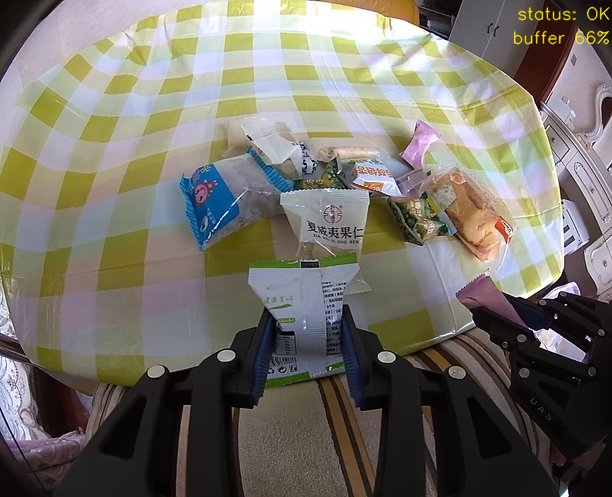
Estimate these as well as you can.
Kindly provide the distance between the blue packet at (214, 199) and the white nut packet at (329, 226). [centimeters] 8.3 cm.
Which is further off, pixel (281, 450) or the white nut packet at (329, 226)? The white nut packet at (329, 226).
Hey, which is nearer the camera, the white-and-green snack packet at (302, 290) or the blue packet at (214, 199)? The white-and-green snack packet.
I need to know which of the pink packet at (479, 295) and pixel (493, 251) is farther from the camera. Pixel (493, 251).
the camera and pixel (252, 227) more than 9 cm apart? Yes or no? Yes.
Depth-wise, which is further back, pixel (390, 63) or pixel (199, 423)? Pixel (390, 63).
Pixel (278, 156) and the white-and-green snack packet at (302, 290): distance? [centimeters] 10.7 cm.
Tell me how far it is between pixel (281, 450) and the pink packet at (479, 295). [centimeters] 16.6 cm.
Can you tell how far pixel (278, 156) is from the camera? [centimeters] 16.4 cm.
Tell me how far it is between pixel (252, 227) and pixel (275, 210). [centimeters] 2.5 cm.
